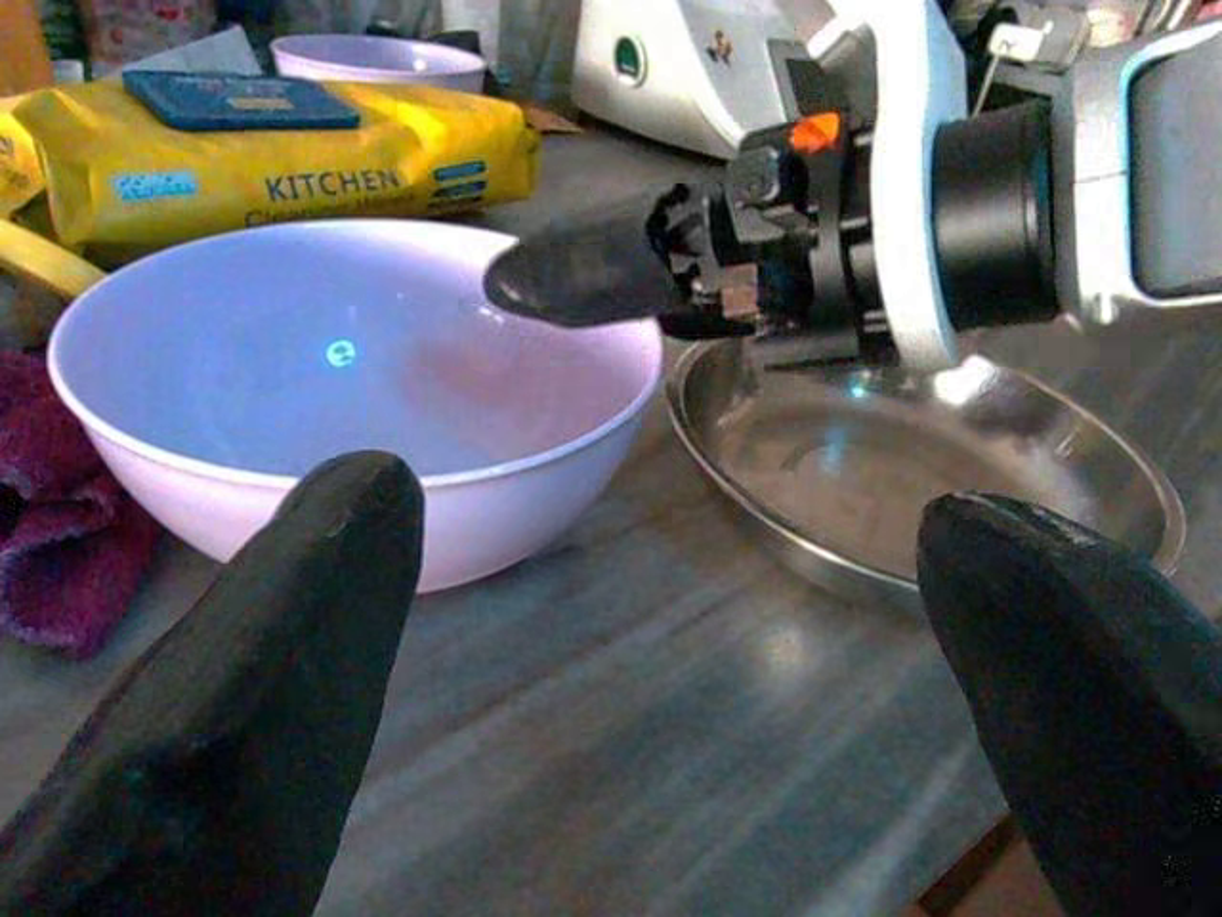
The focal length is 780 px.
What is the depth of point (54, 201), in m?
0.28
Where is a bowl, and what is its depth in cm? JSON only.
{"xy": [252, 354], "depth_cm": 23.4}
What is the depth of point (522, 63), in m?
0.70
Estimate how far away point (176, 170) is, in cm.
30.8
